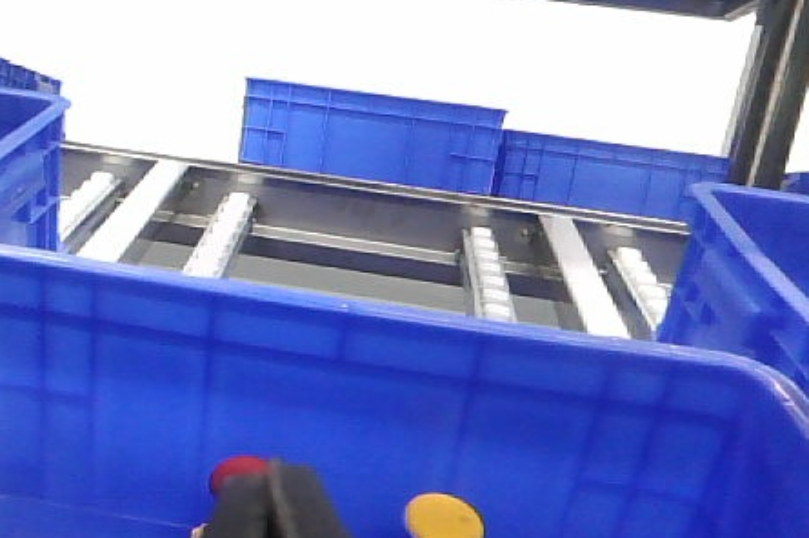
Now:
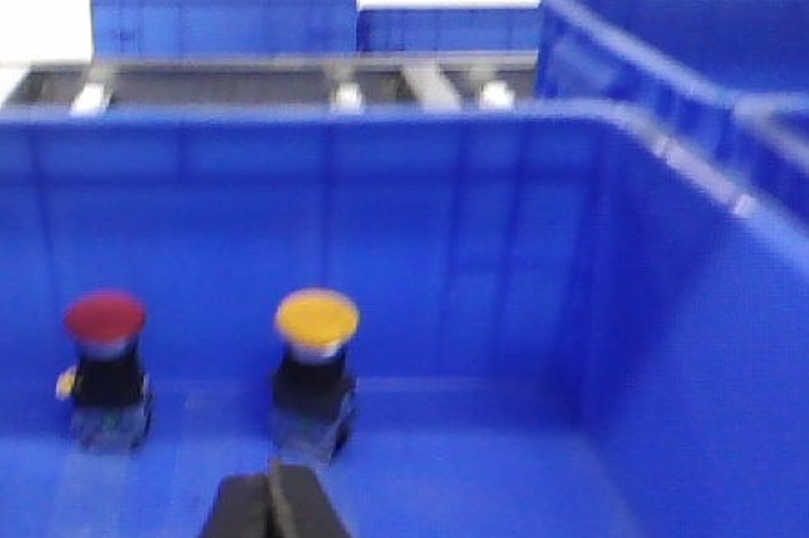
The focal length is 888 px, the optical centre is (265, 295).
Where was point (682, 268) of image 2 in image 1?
out of view
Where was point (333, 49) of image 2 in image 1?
[471, 178]
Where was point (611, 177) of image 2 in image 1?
[750, 435]
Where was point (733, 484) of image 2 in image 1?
out of view
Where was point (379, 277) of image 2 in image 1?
[506, 479]
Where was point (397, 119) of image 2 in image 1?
[547, 345]
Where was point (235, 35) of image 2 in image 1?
[377, 148]
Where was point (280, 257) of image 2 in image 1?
[415, 445]
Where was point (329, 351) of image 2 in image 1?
out of view
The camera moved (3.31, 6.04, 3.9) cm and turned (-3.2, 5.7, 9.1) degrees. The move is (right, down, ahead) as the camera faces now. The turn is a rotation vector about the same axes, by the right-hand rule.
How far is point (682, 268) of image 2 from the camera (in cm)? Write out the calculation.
Same point in image 1: out of view, so can't triangulate
Depth by eye ≈ 34.0 cm
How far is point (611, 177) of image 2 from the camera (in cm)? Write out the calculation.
Same point in image 1: (750, 435)
Lens distortion: small
Without the rotation = (750, 435) rotated by (3.2, -5.7, -9.1) degrees = (650, 312)
Shift in y = 312 - 177 = 135 px
Pixels from centre = 312 - 295 = 17 px
Depth = (focal length · move down - pixels from centre · move ahead) / shift = (888 · 6.04 - 17 · 3.9) / 135 = (5363.52 - 66.3) / 135 = 5297.22 / 135 = 39.2 cm
